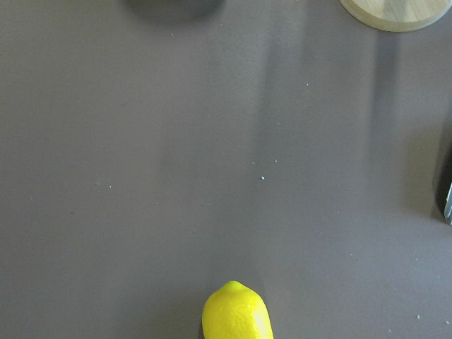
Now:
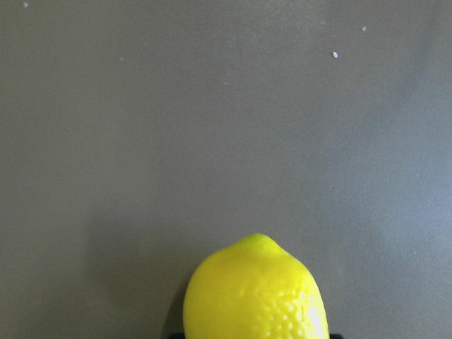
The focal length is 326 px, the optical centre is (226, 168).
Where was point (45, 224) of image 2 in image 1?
[131, 292]
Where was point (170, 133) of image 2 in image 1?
[184, 235]
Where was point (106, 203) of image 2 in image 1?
[159, 276]
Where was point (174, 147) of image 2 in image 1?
[188, 242]
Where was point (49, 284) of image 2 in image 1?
[137, 322]
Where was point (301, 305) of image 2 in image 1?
[249, 310]
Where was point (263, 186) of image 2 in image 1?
[236, 254]
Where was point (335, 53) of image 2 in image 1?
[262, 177]
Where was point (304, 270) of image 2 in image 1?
[254, 295]
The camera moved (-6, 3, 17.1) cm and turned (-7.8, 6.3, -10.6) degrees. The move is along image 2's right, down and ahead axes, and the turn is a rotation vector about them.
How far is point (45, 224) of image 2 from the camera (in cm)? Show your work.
In image 1: (131, 292)
Lens distortion: small
Without the rotation = (131, 292) rotated by (7.8, -6.3, 10.6) degrees = (78, 225)
Shift in x = 78 - 45 = 33 px
Pixels from centre = 78 - 226 = -148 px
Depth = (focal length * move right - pixels from centre * move ahead) / shift = (326 * (-6) - (-148) * 17.1) / 33 = (-1956 - (-2530.8)) / 33 = 574.8 / 33 = 17.4 cm
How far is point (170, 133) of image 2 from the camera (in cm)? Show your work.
In image 1: (184, 235)
Lens distortion: small
Without the rotation = (184, 235) rotated by (7.8, -6.3, 10.6) degrees = (140, 179)
Shift in y = 179 - 133 = 46 px
Pixels from centre = 179 - 168 = 11 px
Depth = (focal length * move down - pixels from centre * move ahead) / shift = (326 * 3 - 11 * 17.1) / 46 = (978 - 188.1) / 46 = 789.9 / 46 = 17.2 cm
